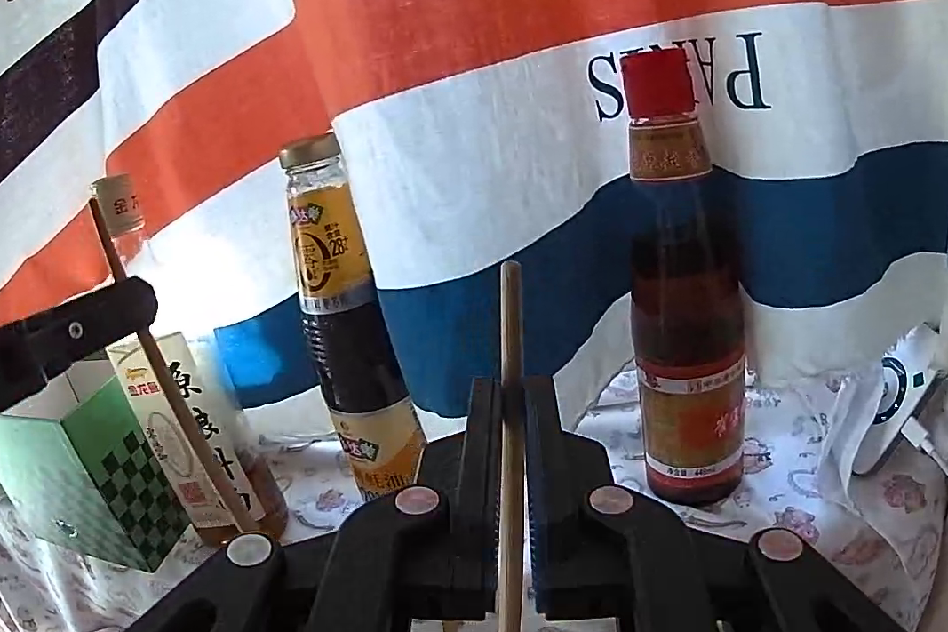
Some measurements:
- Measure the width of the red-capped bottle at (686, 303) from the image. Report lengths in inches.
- About 2.2 inches
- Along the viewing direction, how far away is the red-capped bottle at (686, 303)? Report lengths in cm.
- About 26.9 centimetres
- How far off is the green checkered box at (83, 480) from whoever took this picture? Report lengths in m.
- About 0.249 metres
